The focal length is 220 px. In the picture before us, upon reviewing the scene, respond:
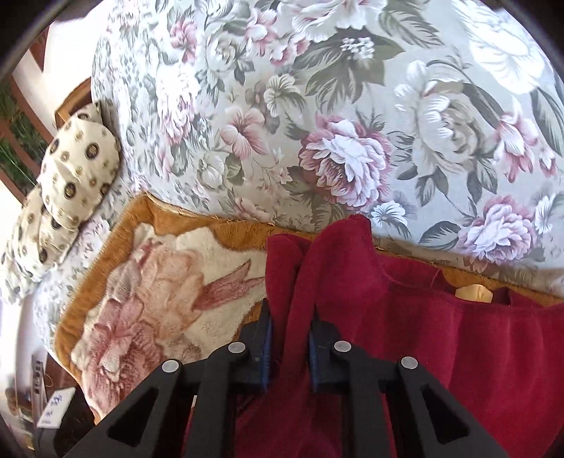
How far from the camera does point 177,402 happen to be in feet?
0.169

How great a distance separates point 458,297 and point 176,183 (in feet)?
1.347

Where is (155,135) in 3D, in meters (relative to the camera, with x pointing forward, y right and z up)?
(0.285, -0.217, 0.195)

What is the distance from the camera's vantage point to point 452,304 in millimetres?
124

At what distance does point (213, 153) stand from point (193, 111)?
0.224ft

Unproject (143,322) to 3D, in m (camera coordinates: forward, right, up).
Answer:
(0.250, -0.198, -0.104)

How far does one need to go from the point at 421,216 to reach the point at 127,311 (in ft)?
1.356

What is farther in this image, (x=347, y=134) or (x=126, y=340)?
(x=126, y=340)

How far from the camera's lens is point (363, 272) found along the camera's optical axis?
13.1 cm

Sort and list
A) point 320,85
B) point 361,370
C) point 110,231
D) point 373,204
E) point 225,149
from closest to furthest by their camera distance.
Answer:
point 361,370 → point 320,85 → point 373,204 → point 225,149 → point 110,231

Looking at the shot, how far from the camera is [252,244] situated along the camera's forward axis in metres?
0.264

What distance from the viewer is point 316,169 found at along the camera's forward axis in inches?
7.19

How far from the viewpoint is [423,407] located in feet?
0.135

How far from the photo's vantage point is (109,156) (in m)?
0.337

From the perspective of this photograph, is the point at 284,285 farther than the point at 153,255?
No

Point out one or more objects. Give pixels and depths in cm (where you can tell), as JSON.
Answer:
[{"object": "floral bedspread", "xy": [317, 123], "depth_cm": 15.5}, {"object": "patterned cream pillow", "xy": [71, 169]}, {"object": "garment", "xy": [441, 335], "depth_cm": 10.7}, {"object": "blanket", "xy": [148, 292], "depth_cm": 28.5}]

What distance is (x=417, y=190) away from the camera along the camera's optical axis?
0.465 ft

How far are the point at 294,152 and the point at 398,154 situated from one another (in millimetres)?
92
